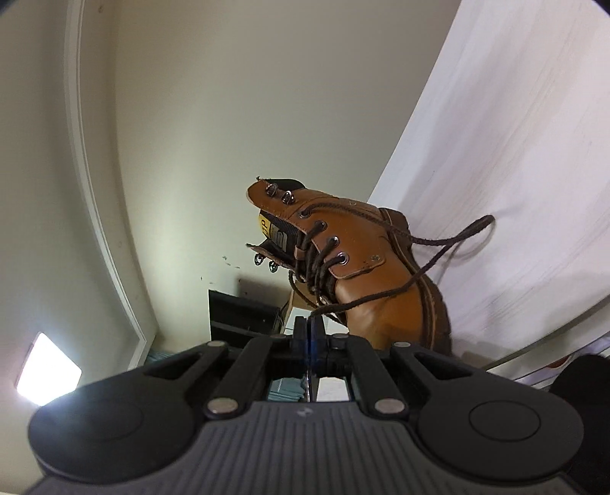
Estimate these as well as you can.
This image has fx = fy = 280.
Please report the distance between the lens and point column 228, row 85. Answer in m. It's roughly 1.463 meters from the lens.
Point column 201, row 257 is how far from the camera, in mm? Approximately 2702 millimeters.
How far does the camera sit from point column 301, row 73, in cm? Around 140.7 centimeters.
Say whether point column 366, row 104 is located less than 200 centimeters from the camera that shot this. yes
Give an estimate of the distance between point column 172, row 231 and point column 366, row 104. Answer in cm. About 196.9 centimeters.
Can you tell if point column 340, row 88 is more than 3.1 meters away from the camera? no
